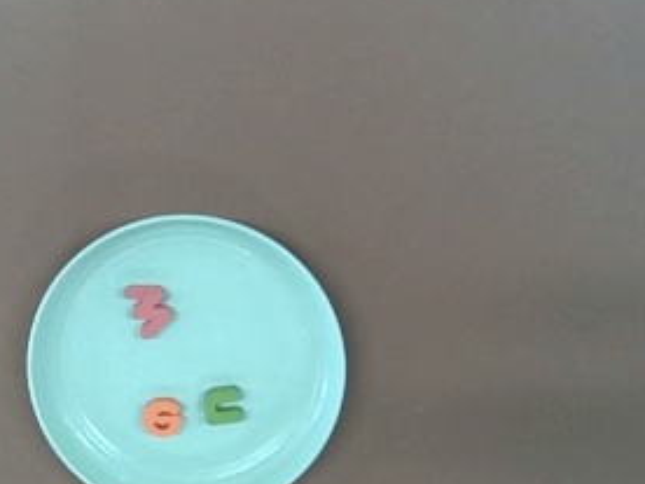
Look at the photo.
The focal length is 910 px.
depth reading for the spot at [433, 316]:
0.59 metres
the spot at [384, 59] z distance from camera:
0.56 metres
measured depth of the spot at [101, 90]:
0.54 metres
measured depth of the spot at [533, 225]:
0.58 metres
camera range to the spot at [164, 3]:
0.54 metres
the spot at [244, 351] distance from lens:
0.58 metres
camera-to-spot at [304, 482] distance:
0.60 metres
